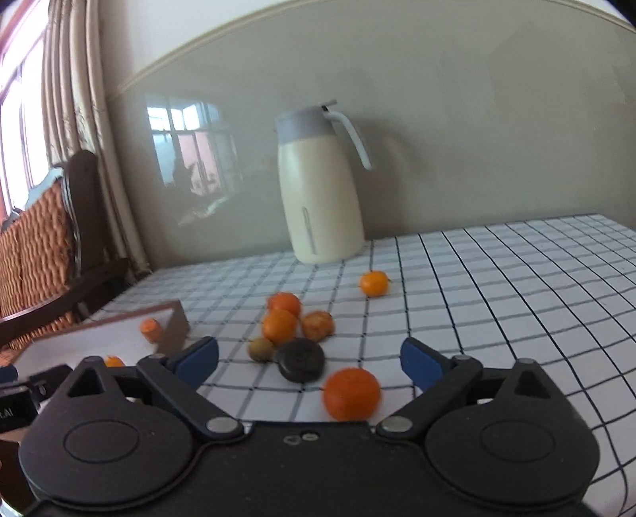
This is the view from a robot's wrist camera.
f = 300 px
The orange located at (352, 393) stays where it is. Does the cream thermos jug need to move up or down in the image to get there?
(A) down (B) up
=> (A)
From what you can see on screen, is the brown fruit located at (318, 325) up or down from the cream thermos jug?
(A) up (B) down
=> (B)
Would a finger opening of 5 cm be wide enough for the brown fruit located at (318, 325)?
(A) Yes (B) No
=> (A)
to bring the cream thermos jug to the orange located at (352, 393), closer to camera or farther from camera?
(A) farther (B) closer
=> (B)
Is the brown fruit located at (318, 325) farther from the camera than the cream thermos jug? Choose farther if so, closer if not.
(A) farther (B) closer
=> (B)
